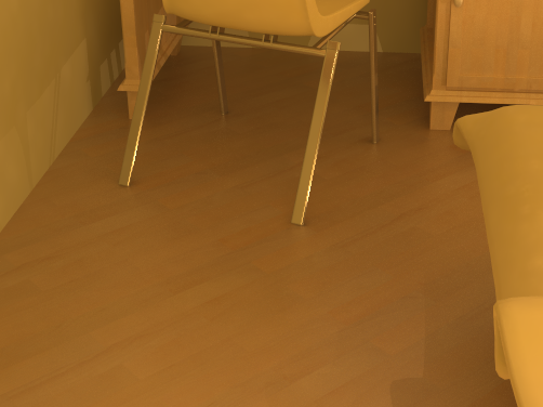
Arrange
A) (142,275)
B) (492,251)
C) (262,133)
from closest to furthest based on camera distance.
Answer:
(492,251)
(142,275)
(262,133)

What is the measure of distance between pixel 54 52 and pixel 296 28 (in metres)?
0.72

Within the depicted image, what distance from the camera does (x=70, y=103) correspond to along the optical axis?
110 inches

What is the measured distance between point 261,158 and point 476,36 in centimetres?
70

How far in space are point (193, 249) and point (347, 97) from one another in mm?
1004

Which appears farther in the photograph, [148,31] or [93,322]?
[148,31]

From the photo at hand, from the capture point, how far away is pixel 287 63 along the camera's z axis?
3.34 meters

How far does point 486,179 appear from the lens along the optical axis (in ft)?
5.65

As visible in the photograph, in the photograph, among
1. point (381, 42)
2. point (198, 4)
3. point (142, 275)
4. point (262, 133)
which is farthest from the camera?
point (381, 42)

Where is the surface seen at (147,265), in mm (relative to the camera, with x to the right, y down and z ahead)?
(-273, 136, 2196)

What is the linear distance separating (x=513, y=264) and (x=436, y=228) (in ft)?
2.88

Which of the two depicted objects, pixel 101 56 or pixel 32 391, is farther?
pixel 101 56

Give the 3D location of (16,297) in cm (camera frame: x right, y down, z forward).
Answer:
(-53, 19, 210)

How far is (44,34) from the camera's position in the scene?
255cm

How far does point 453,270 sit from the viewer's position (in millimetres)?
2142

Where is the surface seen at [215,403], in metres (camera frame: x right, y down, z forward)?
(-0.10, 0.36, 1.78)

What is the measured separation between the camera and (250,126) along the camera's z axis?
2865 mm

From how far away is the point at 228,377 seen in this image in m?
1.84

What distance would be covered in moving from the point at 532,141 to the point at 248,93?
149cm

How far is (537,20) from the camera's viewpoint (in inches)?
103

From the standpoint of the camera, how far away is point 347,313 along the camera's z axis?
6.59 ft

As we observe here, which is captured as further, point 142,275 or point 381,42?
point 381,42

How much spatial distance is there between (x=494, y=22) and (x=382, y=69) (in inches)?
26.9
